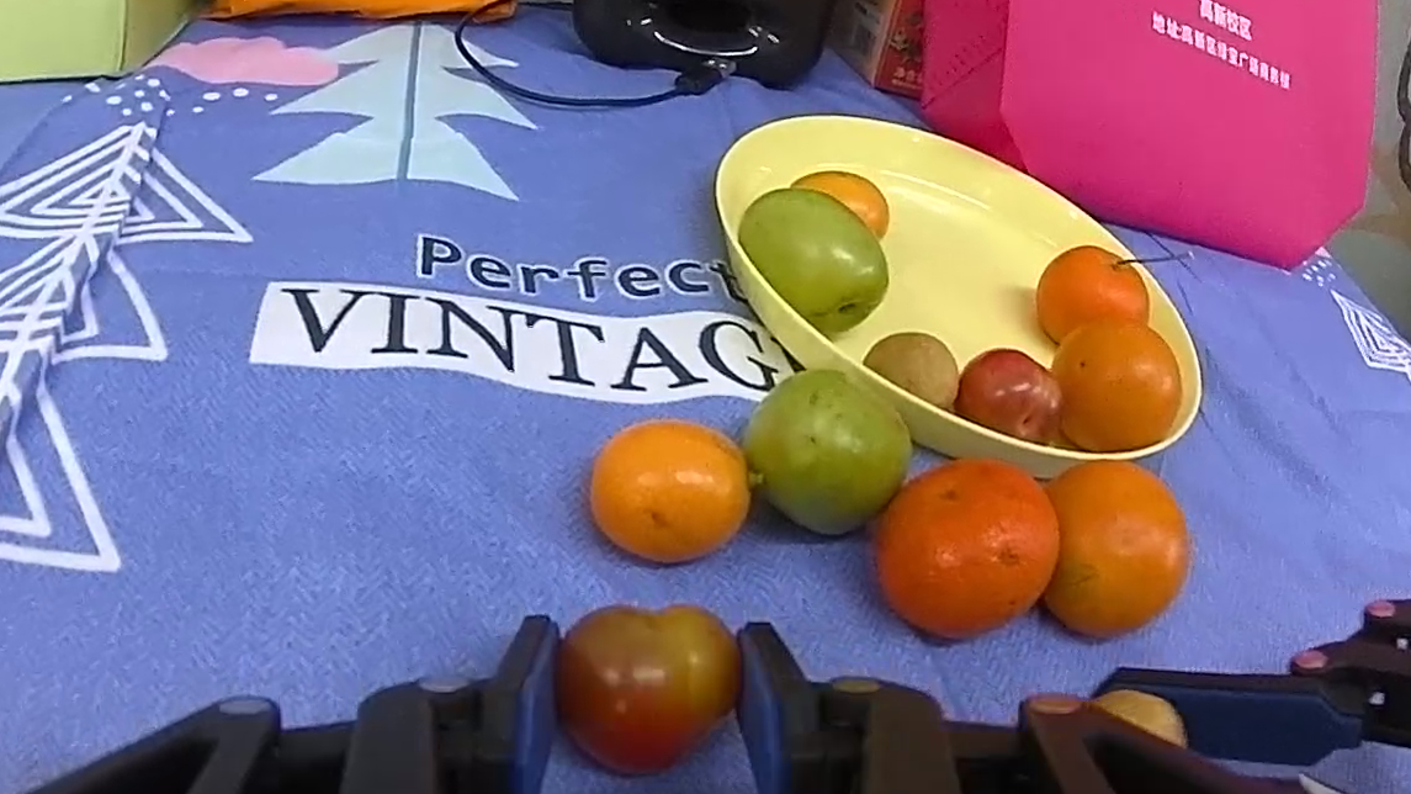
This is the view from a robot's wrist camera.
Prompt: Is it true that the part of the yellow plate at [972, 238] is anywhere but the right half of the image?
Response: no

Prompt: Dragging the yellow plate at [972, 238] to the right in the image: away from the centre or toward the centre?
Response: away from the centre

